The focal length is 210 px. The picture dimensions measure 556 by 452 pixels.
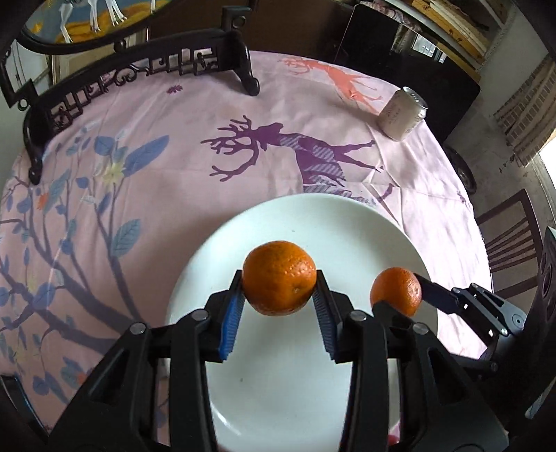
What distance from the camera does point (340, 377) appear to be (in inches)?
5.89

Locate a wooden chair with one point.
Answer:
[511, 240]

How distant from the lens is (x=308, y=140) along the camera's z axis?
25.8cm

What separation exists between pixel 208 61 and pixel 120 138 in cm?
18.8

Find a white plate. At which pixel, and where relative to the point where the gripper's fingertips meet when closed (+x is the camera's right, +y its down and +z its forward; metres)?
(348, 223), offset (0.067, -0.032, 0.066)

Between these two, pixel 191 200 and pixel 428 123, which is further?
pixel 428 123

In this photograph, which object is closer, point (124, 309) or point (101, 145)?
point (124, 309)

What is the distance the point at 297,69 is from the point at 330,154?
23.9 centimetres

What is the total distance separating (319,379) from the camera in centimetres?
14.6

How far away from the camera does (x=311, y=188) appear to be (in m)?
0.223

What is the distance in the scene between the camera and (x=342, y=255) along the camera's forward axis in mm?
196

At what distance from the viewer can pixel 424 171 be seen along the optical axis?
292mm

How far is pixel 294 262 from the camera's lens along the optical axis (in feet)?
0.324

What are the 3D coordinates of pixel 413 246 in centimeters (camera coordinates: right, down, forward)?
(14.1, 2.7, 18.9)

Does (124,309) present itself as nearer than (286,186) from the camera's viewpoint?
Yes

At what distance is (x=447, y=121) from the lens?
91.8 centimetres

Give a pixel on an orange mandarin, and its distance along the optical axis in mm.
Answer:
(278, 271), 94 mm

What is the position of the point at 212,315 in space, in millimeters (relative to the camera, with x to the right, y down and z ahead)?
(-27, 40, 80)

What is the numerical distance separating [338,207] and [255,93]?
219 mm

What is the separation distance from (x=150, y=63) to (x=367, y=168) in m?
0.348

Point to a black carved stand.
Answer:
[155,52]

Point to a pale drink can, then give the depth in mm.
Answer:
(402, 112), 269 mm
